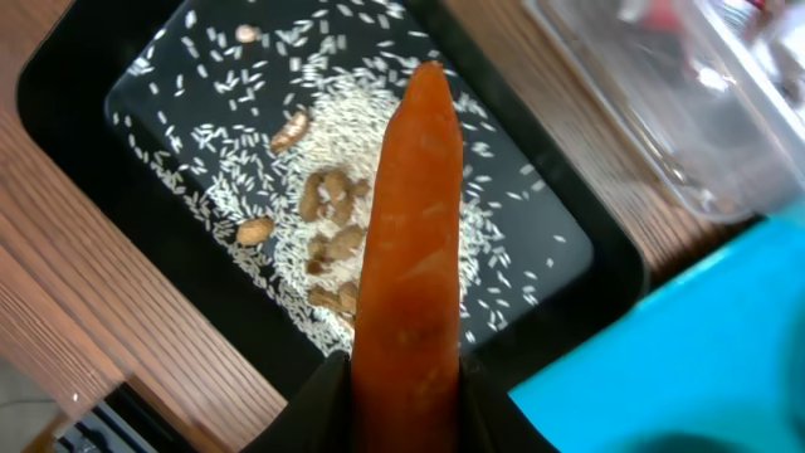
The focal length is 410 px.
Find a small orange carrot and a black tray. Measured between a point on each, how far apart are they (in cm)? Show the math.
Small orange carrot: pixel (409, 239), depth ≈ 8.5 cm
Black tray: pixel (76, 126), depth ≈ 23.3 cm
Difference across the image ≈ 20.0 cm
Depth difference = 23.3 - 8.5 = 14.8 cm
Distance = sqrt(difference across the image^2 + depth difference^2) = sqrt(20.0^2 + 14.8^2) = 24.9 cm
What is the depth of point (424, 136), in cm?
9.1
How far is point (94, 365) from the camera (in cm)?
27.9
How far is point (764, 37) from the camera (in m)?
0.17
